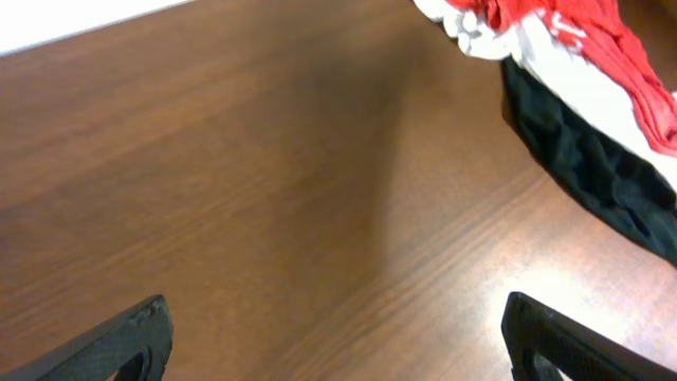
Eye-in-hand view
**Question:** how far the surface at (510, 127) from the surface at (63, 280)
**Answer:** 50.1 centimeters

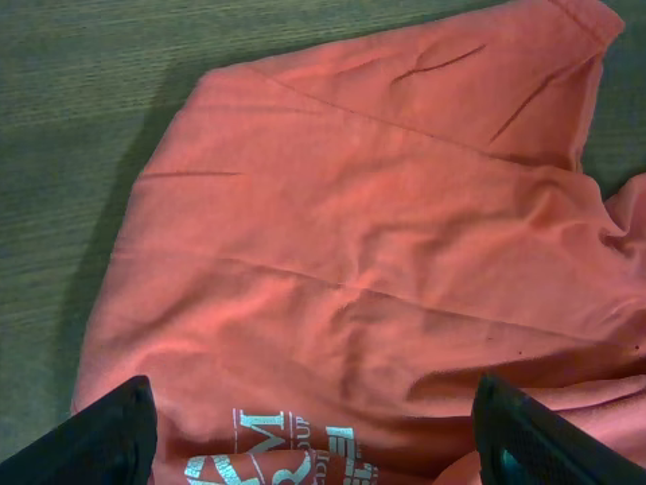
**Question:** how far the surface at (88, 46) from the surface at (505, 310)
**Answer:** 28.0 centimeters

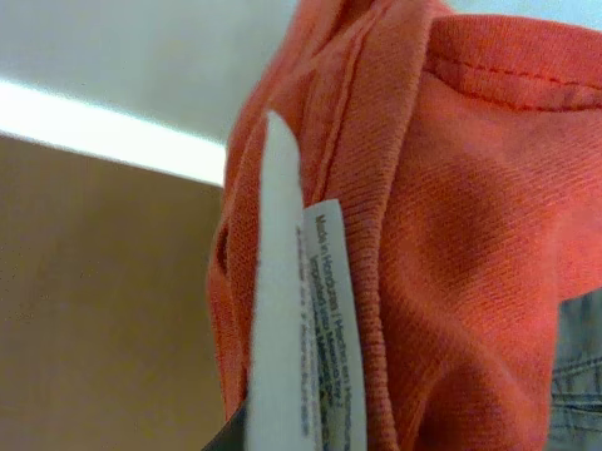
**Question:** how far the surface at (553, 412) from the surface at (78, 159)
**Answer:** 34.8 centimeters

